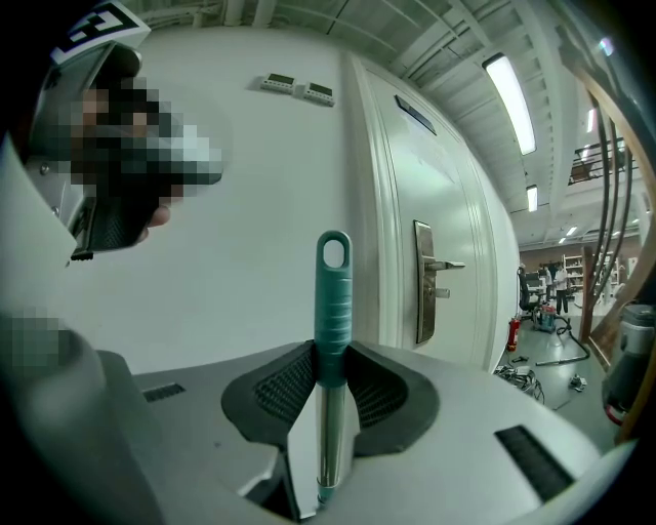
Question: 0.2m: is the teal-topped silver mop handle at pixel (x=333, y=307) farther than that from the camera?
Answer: No

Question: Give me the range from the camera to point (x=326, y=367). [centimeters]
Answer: 9.4cm

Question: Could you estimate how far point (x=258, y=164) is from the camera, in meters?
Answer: 0.230m

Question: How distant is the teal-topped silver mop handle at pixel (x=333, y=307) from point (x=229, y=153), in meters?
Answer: 0.304m

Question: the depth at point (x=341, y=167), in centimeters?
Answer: 30.3cm

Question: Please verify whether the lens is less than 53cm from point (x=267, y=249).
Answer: Yes

